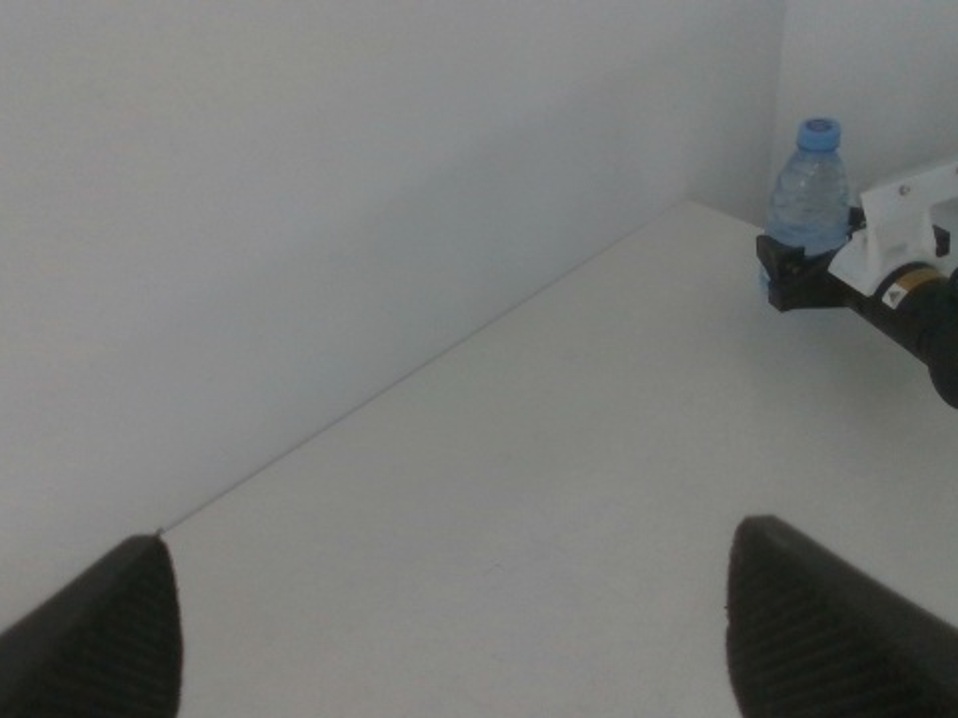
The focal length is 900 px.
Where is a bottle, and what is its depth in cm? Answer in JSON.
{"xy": [809, 198], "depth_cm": 73.7}
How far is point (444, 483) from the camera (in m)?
0.728
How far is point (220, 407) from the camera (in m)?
0.709
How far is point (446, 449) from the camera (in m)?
0.753
